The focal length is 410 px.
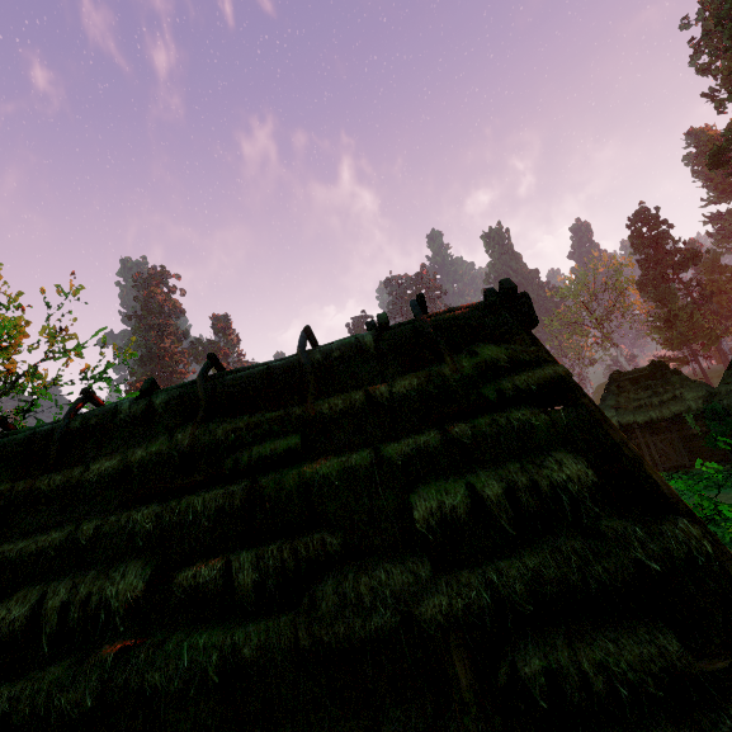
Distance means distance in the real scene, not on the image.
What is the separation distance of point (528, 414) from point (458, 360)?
4.31 ft

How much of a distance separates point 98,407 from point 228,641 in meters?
5.16

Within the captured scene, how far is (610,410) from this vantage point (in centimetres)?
2635

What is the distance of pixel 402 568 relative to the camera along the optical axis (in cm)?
346

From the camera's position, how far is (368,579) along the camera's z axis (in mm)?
3424

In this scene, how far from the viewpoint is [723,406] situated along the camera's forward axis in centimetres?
2168

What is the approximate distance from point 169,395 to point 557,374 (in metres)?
5.64

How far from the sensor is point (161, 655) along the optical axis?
3439 mm

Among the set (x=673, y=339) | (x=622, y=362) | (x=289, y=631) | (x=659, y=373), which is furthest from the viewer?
(x=622, y=362)

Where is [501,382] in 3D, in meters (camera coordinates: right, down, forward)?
(1.63, 0.19, 4.85)

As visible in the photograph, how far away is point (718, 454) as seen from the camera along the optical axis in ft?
77.5

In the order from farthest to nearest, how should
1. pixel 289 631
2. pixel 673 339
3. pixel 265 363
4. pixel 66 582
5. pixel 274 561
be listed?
pixel 673 339 → pixel 265 363 → pixel 66 582 → pixel 274 561 → pixel 289 631

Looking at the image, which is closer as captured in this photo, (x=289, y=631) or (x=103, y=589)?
(x=289, y=631)

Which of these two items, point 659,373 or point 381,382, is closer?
point 381,382

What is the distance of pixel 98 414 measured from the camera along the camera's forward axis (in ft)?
21.5

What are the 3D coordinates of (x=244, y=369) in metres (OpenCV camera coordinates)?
(-1.99, 0.05, 6.70)

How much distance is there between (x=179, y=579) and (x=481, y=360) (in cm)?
411

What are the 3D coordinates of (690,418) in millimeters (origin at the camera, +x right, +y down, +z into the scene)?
(19479, 3070, 24259)

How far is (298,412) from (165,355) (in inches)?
2633

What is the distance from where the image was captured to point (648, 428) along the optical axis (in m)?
25.5

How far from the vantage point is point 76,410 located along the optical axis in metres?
6.85

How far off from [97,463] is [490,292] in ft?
20.9

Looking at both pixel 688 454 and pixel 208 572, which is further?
pixel 688 454
